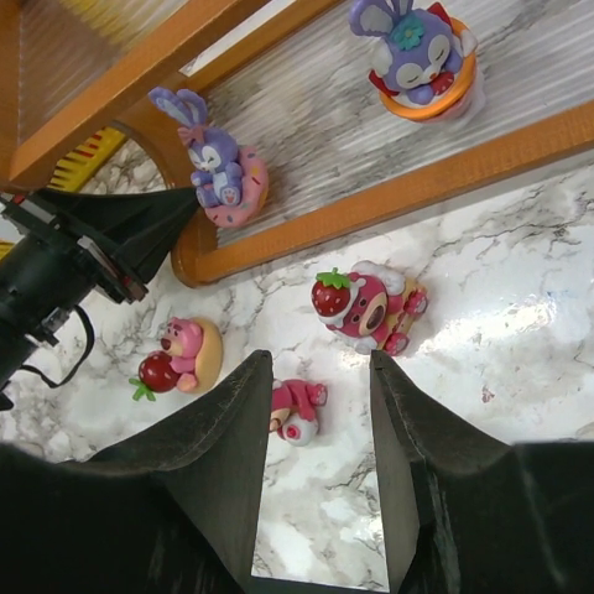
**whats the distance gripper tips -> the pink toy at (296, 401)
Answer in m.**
approx. 0.172 m

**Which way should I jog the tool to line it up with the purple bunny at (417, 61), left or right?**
right

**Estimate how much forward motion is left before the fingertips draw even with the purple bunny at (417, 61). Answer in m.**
approx. 0.143 m

